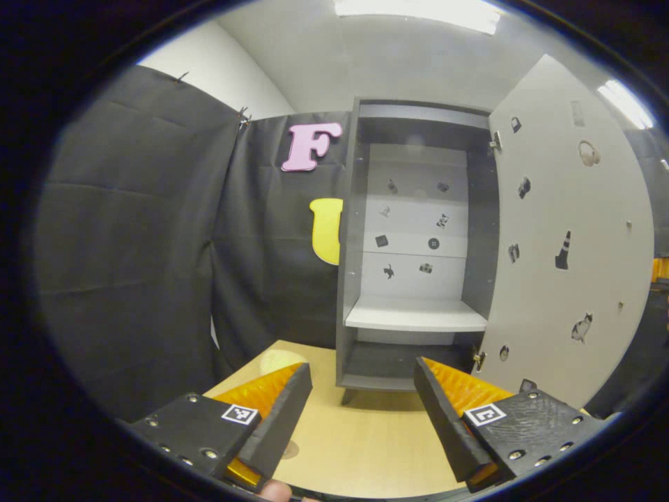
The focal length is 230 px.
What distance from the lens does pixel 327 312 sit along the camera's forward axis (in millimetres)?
957

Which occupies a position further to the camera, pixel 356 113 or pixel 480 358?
pixel 356 113

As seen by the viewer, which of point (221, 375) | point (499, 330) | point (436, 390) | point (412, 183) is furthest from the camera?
point (221, 375)

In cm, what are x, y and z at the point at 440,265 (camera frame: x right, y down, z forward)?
(35.9, 5.8, 69.9)

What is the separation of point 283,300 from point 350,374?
0.543 m

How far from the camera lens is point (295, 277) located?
97.8cm

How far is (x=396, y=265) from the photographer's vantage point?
29.23 inches

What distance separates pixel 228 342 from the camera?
3.382 feet

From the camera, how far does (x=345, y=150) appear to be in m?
0.993

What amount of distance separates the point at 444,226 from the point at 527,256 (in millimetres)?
425

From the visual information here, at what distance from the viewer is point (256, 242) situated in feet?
3.340

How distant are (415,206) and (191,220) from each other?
3.252 feet

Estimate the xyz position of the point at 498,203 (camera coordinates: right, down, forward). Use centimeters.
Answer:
(39.0, -13.6, 42.0)

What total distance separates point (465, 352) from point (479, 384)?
0.601 metres

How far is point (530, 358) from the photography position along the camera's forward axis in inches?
8.29

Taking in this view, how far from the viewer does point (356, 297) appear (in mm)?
662

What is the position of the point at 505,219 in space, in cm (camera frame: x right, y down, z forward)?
(37.2, -8.4, 38.0)

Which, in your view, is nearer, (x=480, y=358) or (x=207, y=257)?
(x=480, y=358)

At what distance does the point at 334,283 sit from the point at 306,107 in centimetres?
268.8

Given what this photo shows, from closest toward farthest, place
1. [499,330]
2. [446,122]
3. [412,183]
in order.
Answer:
[499,330] → [446,122] → [412,183]

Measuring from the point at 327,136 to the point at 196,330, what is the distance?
1272 millimetres

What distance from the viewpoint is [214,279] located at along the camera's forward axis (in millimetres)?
1017

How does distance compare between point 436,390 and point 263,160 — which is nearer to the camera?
point 436,390
